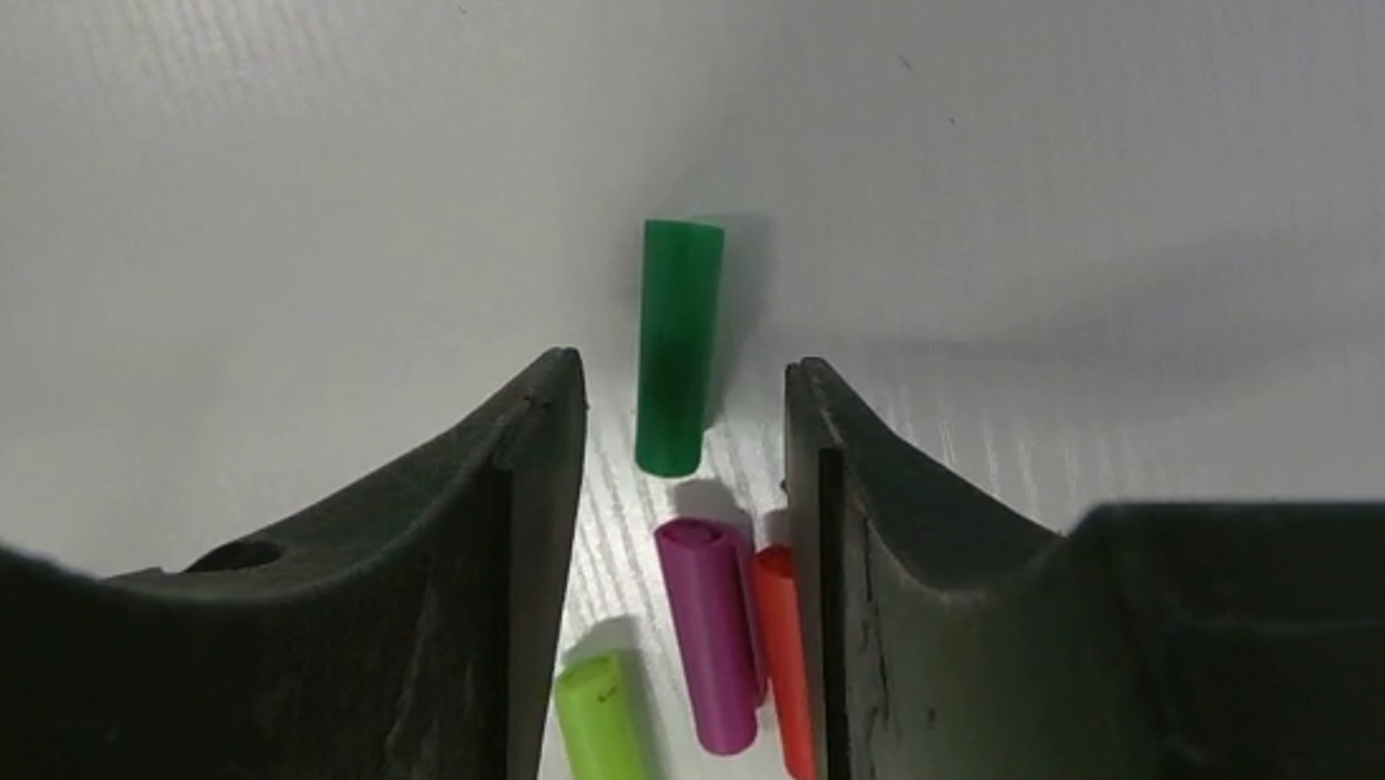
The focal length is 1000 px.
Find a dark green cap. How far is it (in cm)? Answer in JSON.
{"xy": [674, 312], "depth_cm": 15.3}
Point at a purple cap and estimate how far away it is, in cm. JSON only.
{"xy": [707, 629], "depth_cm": 16.5}
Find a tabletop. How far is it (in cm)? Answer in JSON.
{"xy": [198, 34], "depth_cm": 16.4}
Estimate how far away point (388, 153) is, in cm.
16.4
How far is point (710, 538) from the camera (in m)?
0.166
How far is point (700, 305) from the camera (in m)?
0.154
